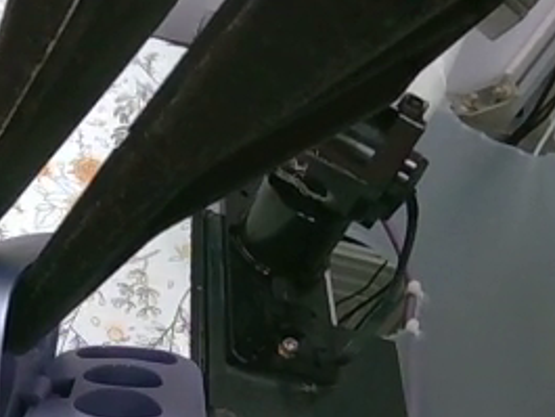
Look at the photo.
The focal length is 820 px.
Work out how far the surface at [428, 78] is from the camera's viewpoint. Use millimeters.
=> approx. 808mm
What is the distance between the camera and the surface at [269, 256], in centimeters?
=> approx. 52.6cm
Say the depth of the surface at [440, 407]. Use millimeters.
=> approx. 528mm
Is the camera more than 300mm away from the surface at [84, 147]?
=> yes
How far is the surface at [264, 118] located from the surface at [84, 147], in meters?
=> approx. 0.495m
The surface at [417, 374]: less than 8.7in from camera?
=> no
